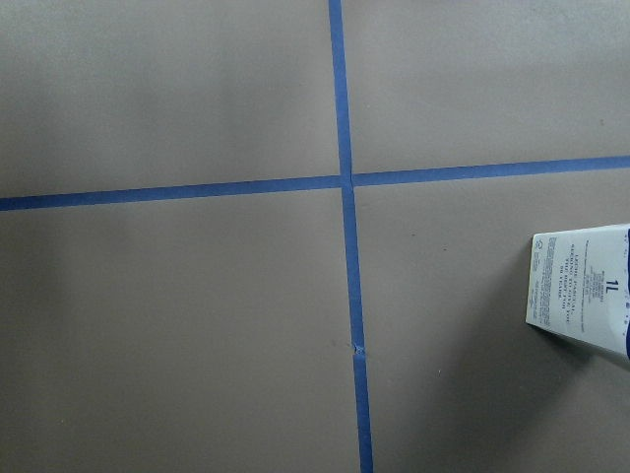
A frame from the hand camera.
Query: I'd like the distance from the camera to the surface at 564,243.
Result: 12.3in
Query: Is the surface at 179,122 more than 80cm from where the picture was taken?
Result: no
